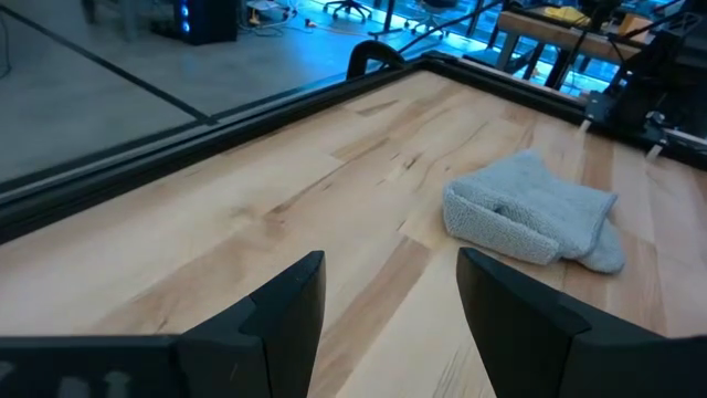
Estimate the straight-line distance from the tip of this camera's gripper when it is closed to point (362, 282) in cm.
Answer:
15.2

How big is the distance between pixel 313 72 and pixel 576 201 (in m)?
2.554

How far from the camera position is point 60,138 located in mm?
1492

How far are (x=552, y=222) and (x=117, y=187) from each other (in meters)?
0.363

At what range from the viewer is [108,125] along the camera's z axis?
1.630 meters

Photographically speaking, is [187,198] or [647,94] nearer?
[187,198]

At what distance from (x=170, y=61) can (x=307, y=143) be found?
2431 millimetres

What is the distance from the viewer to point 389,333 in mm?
228

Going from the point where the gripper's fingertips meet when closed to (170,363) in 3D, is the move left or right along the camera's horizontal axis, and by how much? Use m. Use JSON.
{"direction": "left", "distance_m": 0.029}

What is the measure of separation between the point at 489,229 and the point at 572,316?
0.797ft

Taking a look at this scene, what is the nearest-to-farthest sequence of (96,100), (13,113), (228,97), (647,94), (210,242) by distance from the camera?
(210,242) → (647,94) → (13,113) → (96,100) → (228,97)

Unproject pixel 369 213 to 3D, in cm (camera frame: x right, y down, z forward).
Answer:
(1.1, 1.0, 32.0)

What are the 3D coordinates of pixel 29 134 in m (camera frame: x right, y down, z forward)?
(-1.366, -0.283, 1.474)

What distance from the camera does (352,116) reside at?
0.473 m

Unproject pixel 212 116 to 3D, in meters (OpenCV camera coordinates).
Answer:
(-0.768, -0.456, 1.895)

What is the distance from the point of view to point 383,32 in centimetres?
355.0

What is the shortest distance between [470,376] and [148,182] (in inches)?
11.22

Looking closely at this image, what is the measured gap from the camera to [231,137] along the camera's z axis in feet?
1.183

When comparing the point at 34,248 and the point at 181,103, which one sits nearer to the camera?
the point at 34,248

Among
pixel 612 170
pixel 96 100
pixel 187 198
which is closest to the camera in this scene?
pixel 187 198

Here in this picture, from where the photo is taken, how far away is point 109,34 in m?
2.502

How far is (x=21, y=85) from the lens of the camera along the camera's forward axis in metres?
1.758

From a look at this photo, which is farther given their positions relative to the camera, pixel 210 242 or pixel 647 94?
pixel 647 94

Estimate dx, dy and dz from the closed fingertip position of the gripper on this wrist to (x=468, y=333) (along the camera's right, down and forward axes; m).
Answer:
(0.065, 0.068, 0.129)

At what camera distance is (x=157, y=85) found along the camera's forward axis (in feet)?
6.700

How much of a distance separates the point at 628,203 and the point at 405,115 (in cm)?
29.5

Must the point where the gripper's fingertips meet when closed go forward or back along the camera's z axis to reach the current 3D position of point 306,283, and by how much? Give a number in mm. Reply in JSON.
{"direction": "back", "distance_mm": 29}
